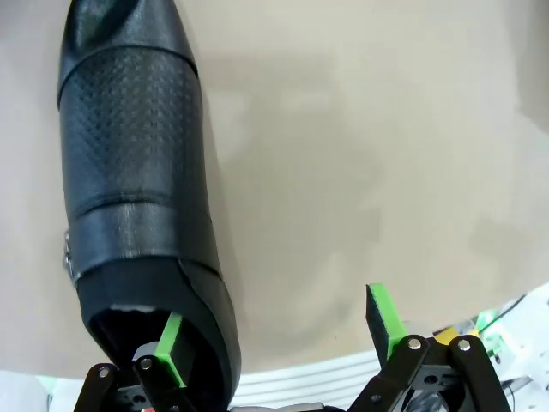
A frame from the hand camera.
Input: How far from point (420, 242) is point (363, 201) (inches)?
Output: roughly 2.5 in
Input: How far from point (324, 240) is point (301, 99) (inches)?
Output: roughly 3.8 in
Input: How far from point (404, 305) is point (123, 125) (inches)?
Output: roughly 9.8 in
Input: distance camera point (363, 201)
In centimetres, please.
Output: roughly 20.9 cm
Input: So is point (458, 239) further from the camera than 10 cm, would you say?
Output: yes
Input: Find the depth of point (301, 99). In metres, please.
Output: roughly 0.181 m
